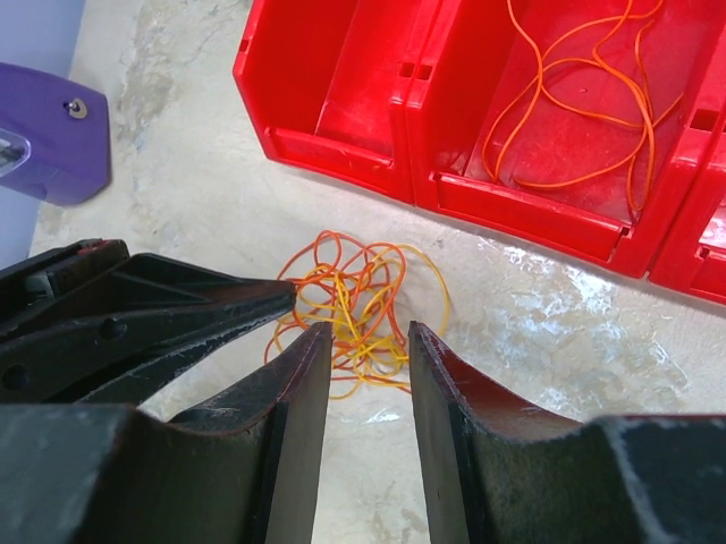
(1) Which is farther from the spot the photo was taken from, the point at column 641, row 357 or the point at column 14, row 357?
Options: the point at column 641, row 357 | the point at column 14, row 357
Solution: the point at column 641, row 357
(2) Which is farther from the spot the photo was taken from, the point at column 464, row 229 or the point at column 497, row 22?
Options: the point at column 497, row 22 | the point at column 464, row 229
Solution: the point at column 464, row 229
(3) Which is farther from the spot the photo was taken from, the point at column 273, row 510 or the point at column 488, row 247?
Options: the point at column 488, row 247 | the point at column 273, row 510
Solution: the point at column 488, row 247
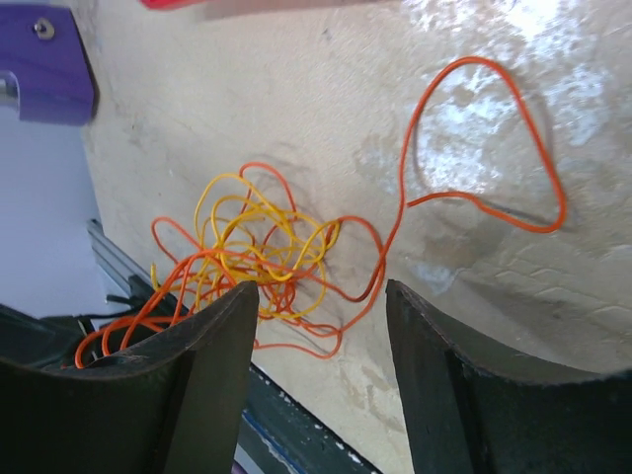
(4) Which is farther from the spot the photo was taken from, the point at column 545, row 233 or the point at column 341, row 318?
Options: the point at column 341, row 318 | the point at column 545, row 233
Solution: the point at column 341, row 318
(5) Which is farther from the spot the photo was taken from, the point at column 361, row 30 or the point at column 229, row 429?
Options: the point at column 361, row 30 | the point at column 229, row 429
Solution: the point at column 361, row 30
